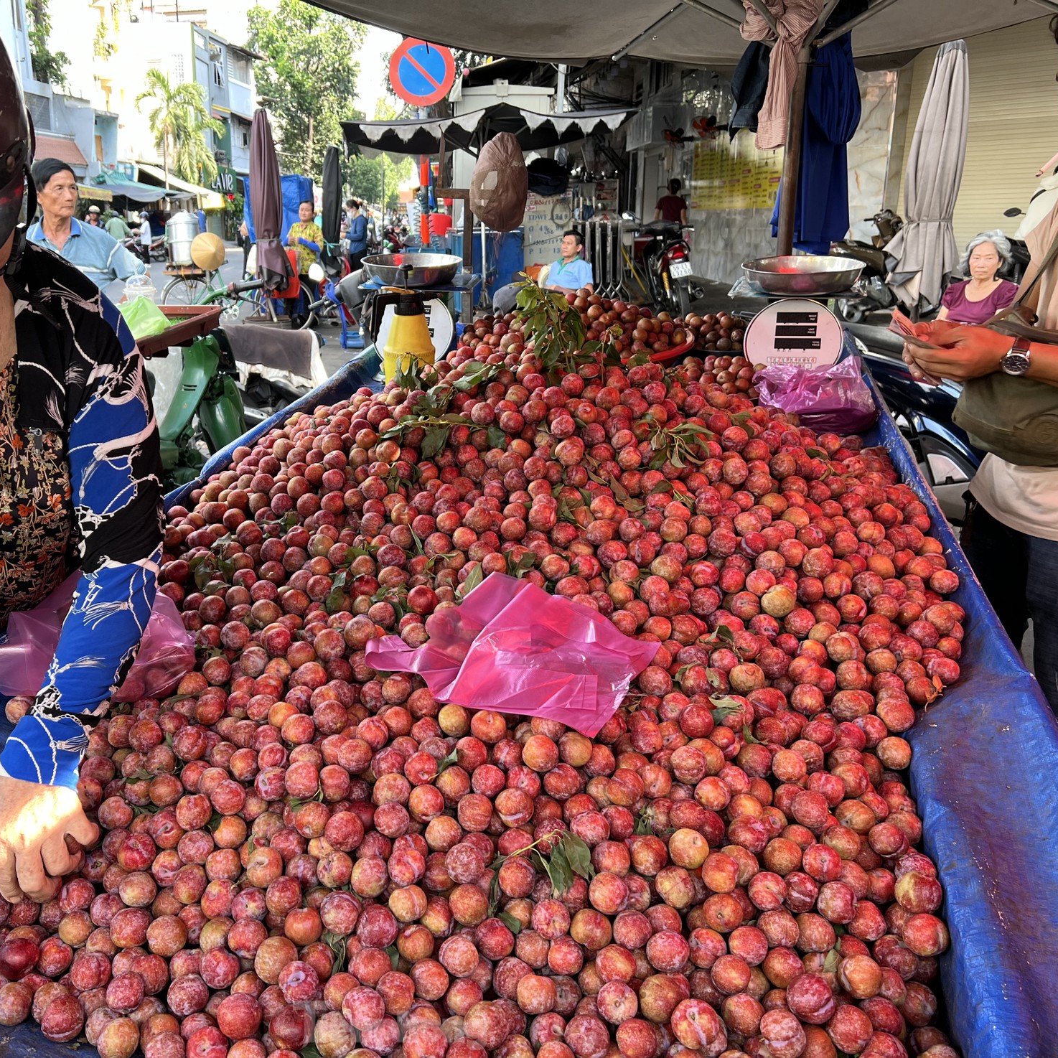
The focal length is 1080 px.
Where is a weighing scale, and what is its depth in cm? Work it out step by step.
Location: (799, 311)
Edge pixels: (779, 363), (818, 257)
Size in pixels = √((818 − 779)² + (363 − 257)²) = 113 px
True size ≈ 22.7 cm
Depth = focal length × true size ÷ size in pixels = 1080 × 22.7 ÷ 113 = 217.0 cm
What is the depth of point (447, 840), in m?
1.21
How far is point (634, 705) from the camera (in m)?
1.34
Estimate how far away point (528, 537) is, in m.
1.57
